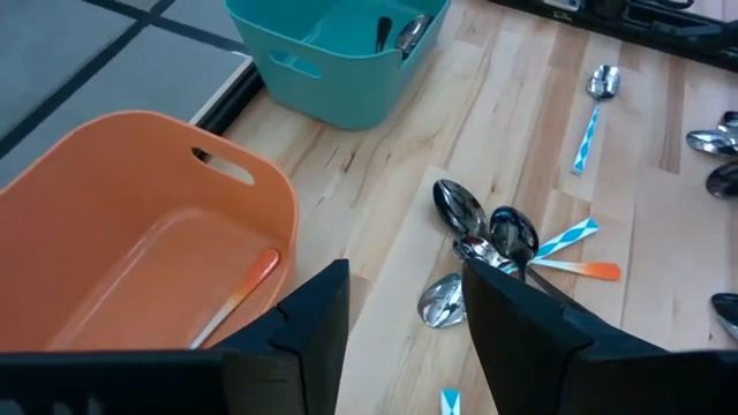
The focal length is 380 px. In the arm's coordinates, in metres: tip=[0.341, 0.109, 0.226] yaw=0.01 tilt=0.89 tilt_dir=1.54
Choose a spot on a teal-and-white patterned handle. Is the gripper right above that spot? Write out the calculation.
Teal-and-white patterned handle: pixel (580, 161)
Going straight down, the gripper lands at: (373, 378)
Offset right in the image: about 0.235 m
Offset up in the image: about 0.223 m
Image right, in the arm's axes = (cos(yaw), sin(yaw)) = (cos(0.01), sin(0.01)) = (1.000, 0.010)
Image up, in the arm's axes = (-sin(yaw), cos(yaw)) = (-0.010, 1.000)
Move = offset right * image right + offset up * image up = 0.235 * (1.000, 0.010) + 0.223 * (-0.010, 1.000) = (0.233, 0.225) m
Goal = tip + move = (0.341, 0.109) + (0.233, 0.225) = (0.574, 0.334) m
Length of the move = sqrt(0.233^2 + 0.225^2) = 0.324 m
Lined up (within 0.02 m)? 0.324 >= 0.02, so no
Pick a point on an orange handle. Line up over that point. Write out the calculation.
Orange handle: pixel (265, 263)
Going straight down, the gripper lands at: (373, 378)
Offset right in the image: about -0.099 m
Offset up in the image: about 0.097 m
Image right, in the arm's axes = (cos(yaw), sin(yaw)) = (cos(0.01), sin(0.01)) = (1.000, 0.010)
Image up, in the arm's axes = (-sin(yaw), cos(yaw)) = (-0.010, 1.000)
Move = offset right * image right + offset up * image up = -0.099 * (1.000, 0.010) + 0.097 * (-0.010, 1.000) = (-0.100, 0.096) m
Goal = tip + move = (0.341, 0.109) + (-0.100, 0.096) = (0.241, 0.205) m
Length of the move = sqrt((-0.100)^2 + 0.096^2) = 0.139 m
Lined up before the move (within 0.02 m)? 0.139 >= 0.02, so no
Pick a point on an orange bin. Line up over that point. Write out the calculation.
Orange bin: pixel (136, 231)
Going straight down, the gripper lands at: (373, 378)
Offset right in the image: about -0.217 m
Offset up in the image: about 0.120 m
Image right, in the arm's axes = (cos(yaw), sin(yaw)) = (cos(0.01), sin(0.01)) = (1.000, 0.010)
Image up, in the arm's axes = (-sin(yaw), cos(yaw)) = (-0.010, 1.000)
Move = offset right * image right + offset up * image up = -0.217 * (1.000, 0.010) + 0.120 * (-0.010, 1.000) = (-0.218, 0.118) m
Goal = tip + move = (0.341, 0.109) + (-0.218, 0.118) = (0.123, 0.227) m
Length of the move = sqrt((-0.218)^2 + 0.118^2) = 0.248 m
Lined up before the move (within 0.02 m)? 0.248 >= 0.02, so no
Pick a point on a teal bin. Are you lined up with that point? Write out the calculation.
Teal bin: pixel (339, 81)
Going straight down, the gripper lands at: (373, 378)
Offset right in the image: about -0.035 m
Offset up in the image: about 0.242 m
Image right, in the arm's axes = (cos(yaw), sin(yaw)) = (cos(0.01), sin(0.01)) = (1.000, 0.010)
Image up, in the arm's axes = (-sin(yaw), cos(yaw)) = (-0.010, 1.000)
Move = offset right * image right + offset up * image up = -0.035 * (1.000, 0.010) + 0.242 * (-0.010, 1.000) = (-0.037, 0.242) m
Goal = tip + move = (0.341, 0.109) + (-0.037, 0.242) = (0.304, 0.351) m
Length of the move = sqrt((-0.037)^2 + 0.242^2) = 0.245 m
Lined up (within 0.02 m)? 0.245 >= 0.02, so no
